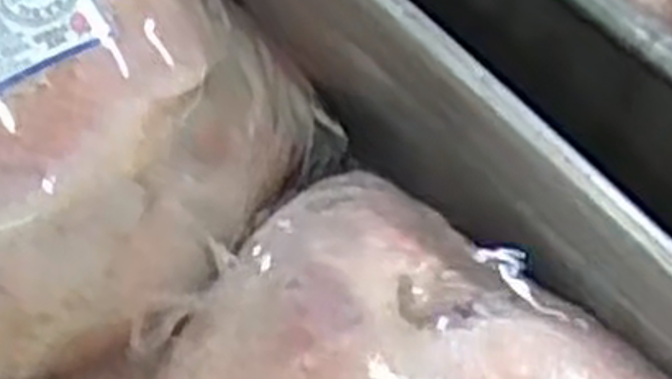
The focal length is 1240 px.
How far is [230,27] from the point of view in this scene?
75.3cm

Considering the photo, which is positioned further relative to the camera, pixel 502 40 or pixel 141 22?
pixel 502 40

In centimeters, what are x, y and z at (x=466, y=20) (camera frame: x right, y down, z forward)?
(8.3, -10.9, 82.0)

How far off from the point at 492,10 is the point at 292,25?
0.12 m

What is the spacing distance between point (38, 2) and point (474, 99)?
247mm

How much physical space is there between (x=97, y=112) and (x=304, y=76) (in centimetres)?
14.3

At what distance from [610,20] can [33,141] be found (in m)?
0.32

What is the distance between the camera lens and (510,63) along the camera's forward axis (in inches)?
31.32

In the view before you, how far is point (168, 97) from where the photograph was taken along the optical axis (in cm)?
70.4

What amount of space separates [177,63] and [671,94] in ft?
0.89

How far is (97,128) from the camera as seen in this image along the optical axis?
0.69 m

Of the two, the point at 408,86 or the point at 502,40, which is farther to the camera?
the point at 502,40

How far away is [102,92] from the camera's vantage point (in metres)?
0.69

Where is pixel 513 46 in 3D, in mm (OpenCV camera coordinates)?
(108, -87, 782)

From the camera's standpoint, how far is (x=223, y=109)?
2.360ft

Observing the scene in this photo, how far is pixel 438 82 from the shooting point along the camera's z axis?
69.2cm

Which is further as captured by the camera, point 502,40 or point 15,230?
point 502,40

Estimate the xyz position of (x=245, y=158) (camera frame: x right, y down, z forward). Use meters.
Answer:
(-0.052, -0.018, 0.715)

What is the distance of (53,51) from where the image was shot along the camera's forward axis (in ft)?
2.24

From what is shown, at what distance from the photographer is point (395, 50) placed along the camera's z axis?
706 mm

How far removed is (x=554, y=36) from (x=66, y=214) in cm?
30.0
